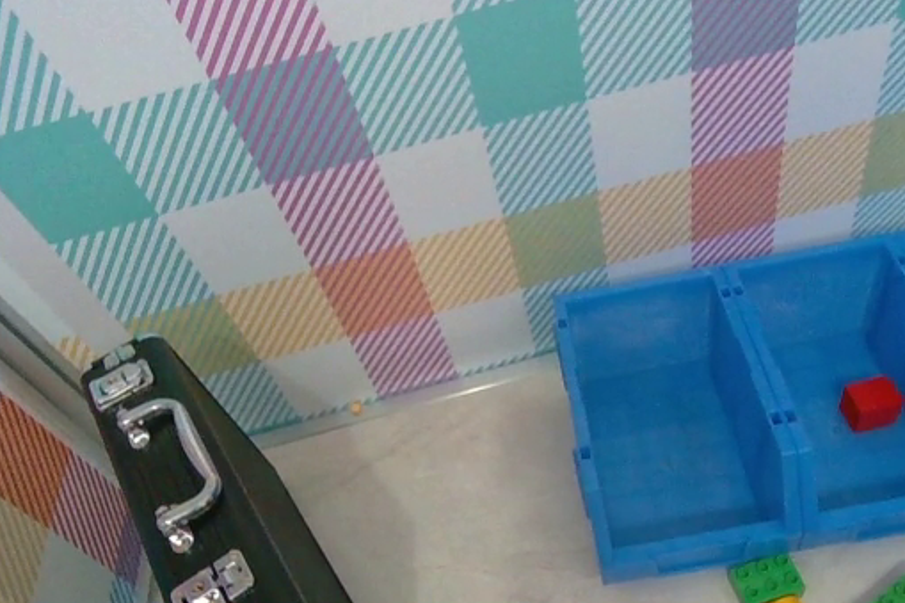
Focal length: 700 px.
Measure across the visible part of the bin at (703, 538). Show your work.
Actual size ≈ 25.0 cm
Edges: (830, 245), (883, 536)
Apparent size = √((883 − 830)² + (536 − 245)²) = 296 px
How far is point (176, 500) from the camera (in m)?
0.410
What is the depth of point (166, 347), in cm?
51.2
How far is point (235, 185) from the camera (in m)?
0.542
